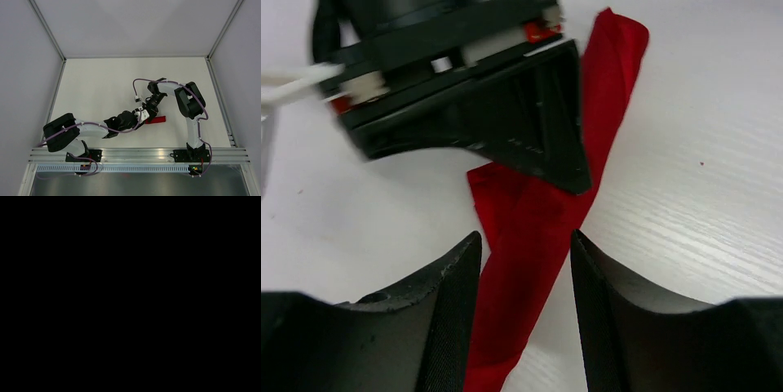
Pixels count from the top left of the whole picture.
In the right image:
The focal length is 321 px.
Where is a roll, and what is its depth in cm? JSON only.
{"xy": [530, 246], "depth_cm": 18.8}
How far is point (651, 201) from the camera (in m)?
0.20
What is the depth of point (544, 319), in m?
0.20
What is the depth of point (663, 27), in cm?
22.4
